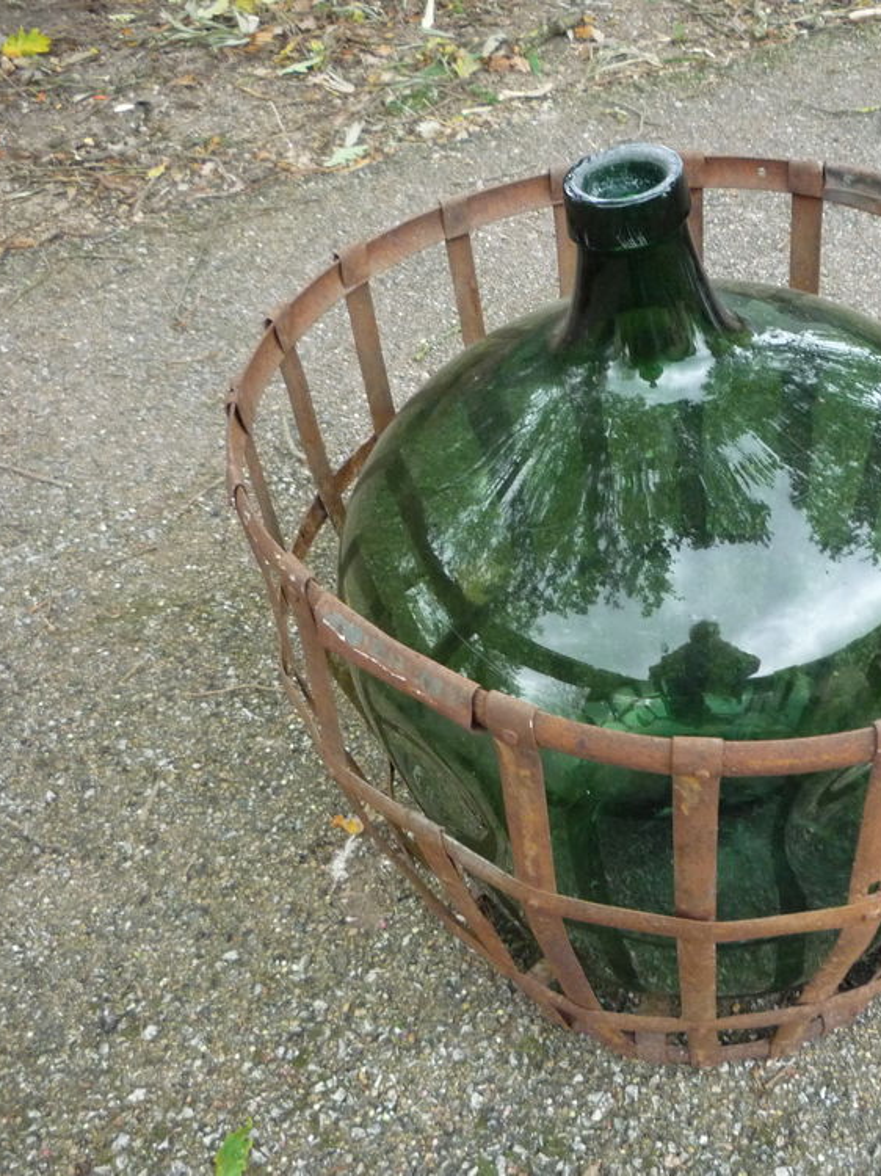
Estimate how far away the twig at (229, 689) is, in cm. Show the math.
Opposite edges: (190, 694), (281, 688)
Real span ~ 8.7 cm
Apparent span = sqrt((281 - 190)**2 + (694 - 688)**2) = 91 px
Focal length ~ 1360 px
Depth = focal length * real span / apparent span = 1360 * 8.7 / 91 = 130.0 cm
